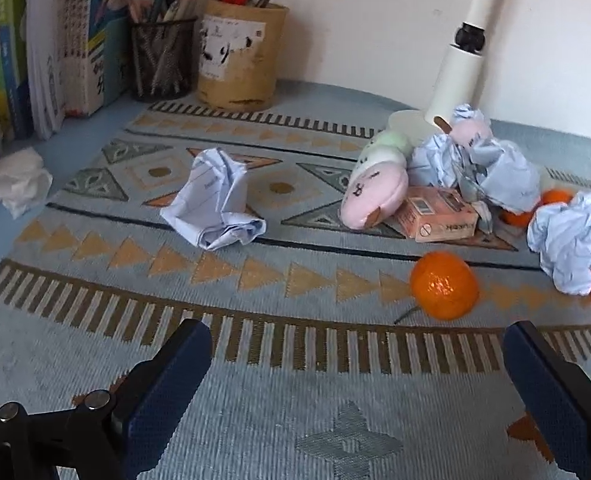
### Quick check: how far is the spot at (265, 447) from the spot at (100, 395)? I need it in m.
Around 0.084 meters.

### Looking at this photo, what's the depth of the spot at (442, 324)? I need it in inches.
Roughly 7.5 inches.

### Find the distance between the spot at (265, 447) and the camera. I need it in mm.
About 132 millimeters.

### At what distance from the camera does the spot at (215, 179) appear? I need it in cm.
22.5 centimeters or so.

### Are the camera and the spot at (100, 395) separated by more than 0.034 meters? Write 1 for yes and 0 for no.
1

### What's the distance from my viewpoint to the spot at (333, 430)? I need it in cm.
14.1 centimeters.

